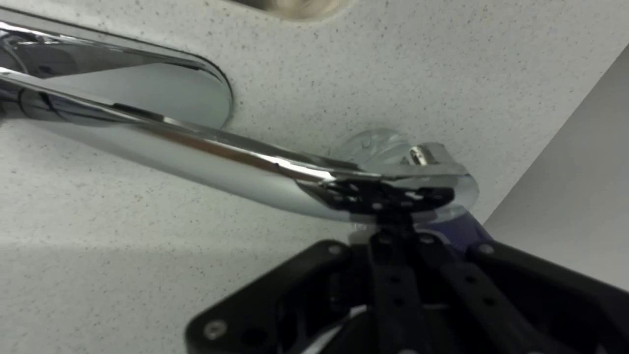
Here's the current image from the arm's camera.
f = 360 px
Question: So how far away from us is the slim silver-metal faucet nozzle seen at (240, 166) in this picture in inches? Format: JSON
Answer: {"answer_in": 5.1}

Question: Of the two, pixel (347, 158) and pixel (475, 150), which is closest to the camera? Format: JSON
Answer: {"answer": "pixel (347, 158)"}

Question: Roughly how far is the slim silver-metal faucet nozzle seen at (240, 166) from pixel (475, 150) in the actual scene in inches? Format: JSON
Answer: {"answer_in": 10.8}

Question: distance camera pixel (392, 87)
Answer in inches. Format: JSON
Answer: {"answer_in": 10.7}

